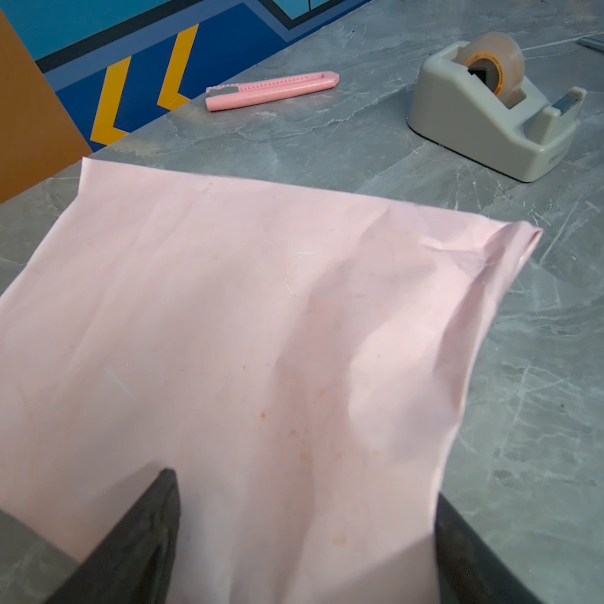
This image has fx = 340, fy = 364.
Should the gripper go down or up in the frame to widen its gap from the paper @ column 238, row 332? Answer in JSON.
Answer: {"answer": "down"}
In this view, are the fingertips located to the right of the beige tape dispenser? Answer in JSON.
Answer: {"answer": false}
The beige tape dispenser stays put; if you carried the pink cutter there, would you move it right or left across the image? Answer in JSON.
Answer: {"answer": "right"}
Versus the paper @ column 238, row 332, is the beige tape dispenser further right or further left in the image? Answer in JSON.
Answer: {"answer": "right"}
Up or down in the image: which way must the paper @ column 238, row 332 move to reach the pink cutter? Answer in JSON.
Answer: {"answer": "up"}
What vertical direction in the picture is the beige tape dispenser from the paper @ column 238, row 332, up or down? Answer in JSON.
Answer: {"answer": "up"}
